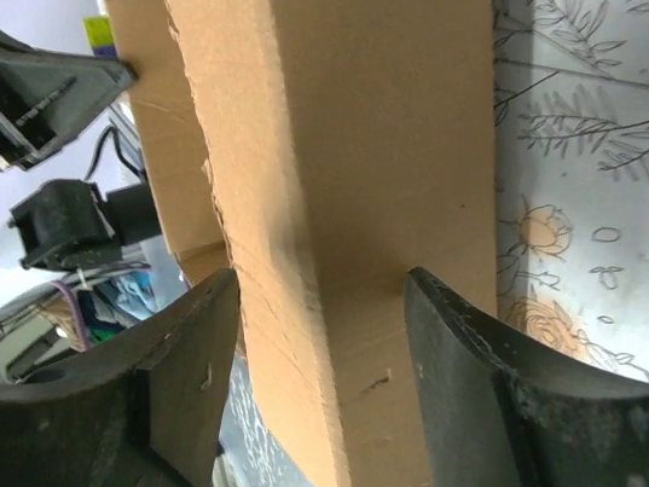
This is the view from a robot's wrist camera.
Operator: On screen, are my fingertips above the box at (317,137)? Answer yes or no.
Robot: No
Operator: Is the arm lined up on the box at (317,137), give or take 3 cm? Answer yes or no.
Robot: No
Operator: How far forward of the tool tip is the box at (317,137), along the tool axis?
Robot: 1.2 cm
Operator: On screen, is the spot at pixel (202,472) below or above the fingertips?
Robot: Below
